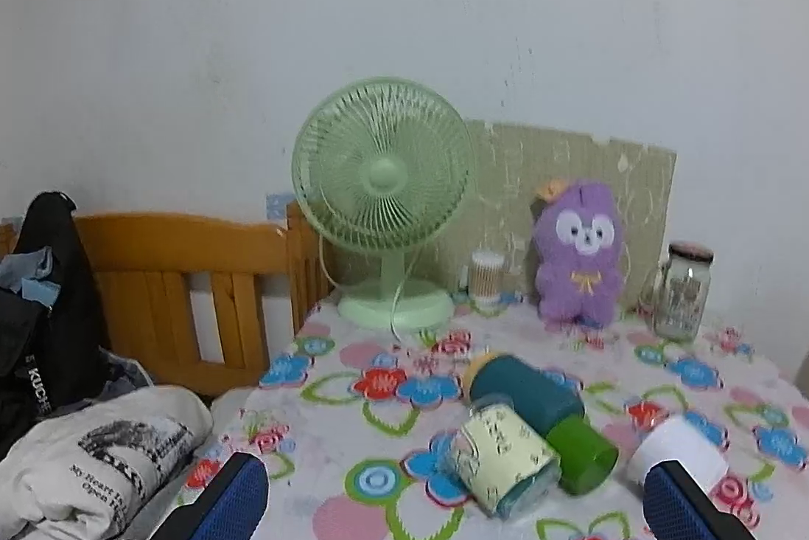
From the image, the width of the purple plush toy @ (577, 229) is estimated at 12.6 centimetres.
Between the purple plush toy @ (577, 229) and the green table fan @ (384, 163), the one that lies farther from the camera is the purple plush toy.
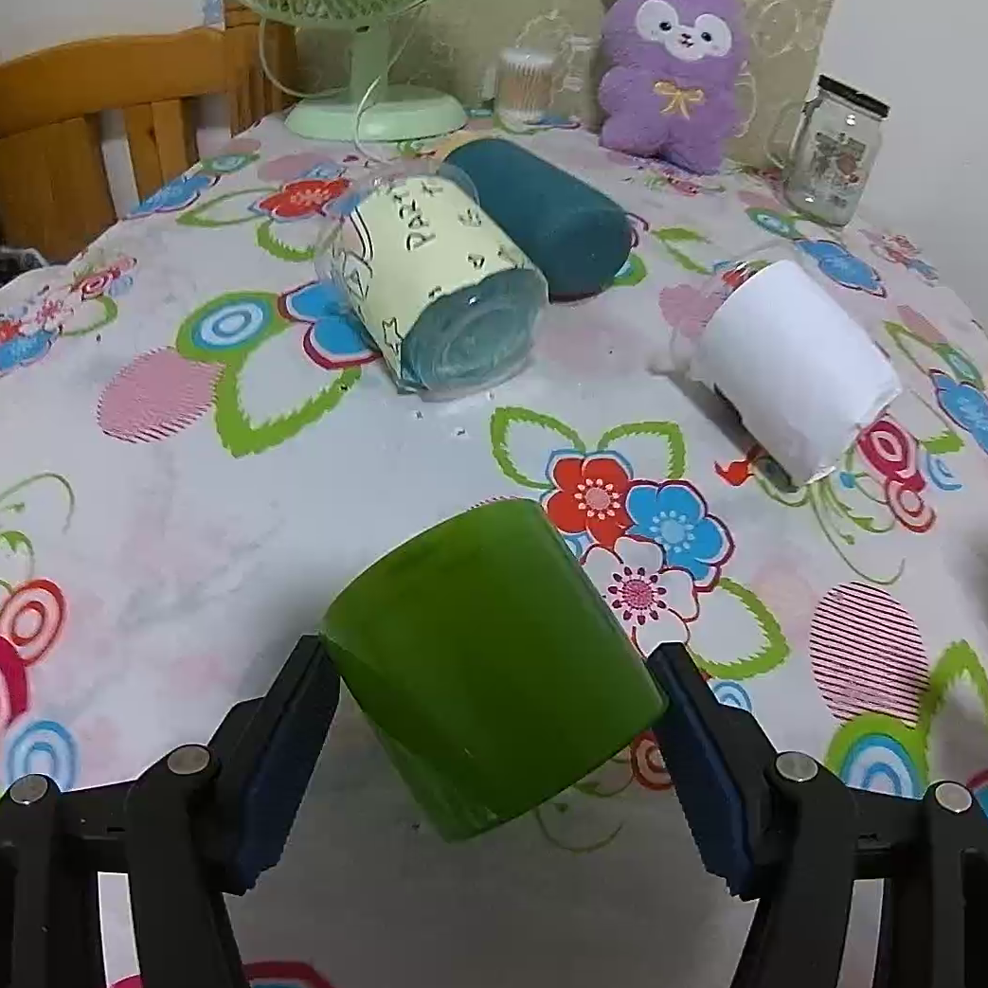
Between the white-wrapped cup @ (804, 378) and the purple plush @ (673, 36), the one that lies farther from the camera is the purple plush.
